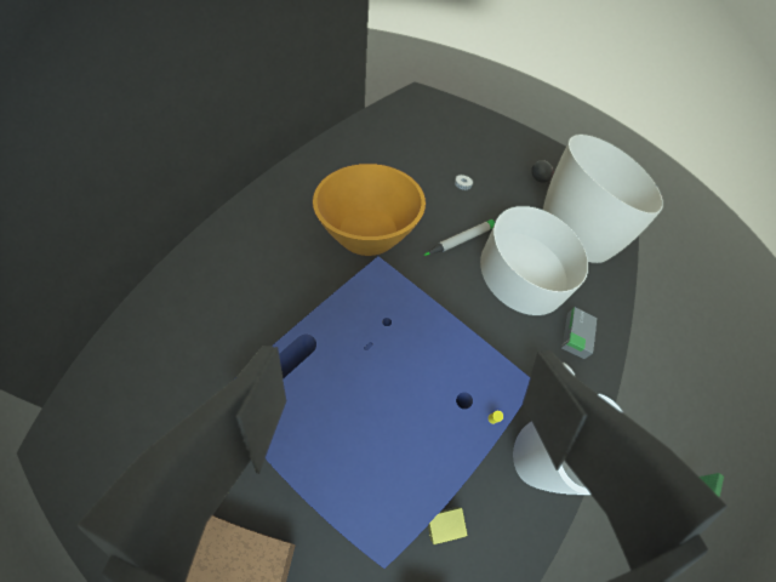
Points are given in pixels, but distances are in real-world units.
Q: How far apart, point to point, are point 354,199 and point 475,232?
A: 17 cm
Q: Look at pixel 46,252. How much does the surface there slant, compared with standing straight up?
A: 0°
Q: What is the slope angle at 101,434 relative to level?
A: 0°
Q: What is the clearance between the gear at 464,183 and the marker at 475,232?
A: 7 cm
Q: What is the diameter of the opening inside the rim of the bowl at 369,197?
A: 12 cm
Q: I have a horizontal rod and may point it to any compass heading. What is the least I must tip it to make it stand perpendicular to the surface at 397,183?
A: 20°
